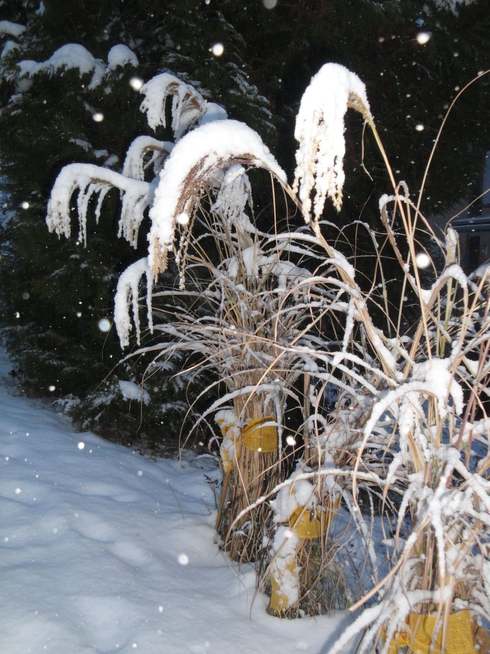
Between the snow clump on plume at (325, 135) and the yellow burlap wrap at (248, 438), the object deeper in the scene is the yellow burlap wrap.
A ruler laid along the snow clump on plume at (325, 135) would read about 0.7 feet.
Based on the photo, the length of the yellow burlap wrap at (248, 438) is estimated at 0.4 feet.
